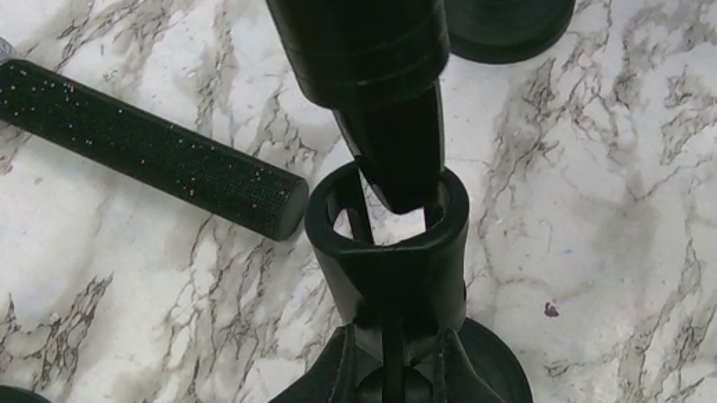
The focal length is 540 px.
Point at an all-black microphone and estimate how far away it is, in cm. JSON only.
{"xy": [213, 176], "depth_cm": 29.6}
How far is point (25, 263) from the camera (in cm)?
31.6
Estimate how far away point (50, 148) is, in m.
0.336
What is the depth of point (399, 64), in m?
0.098
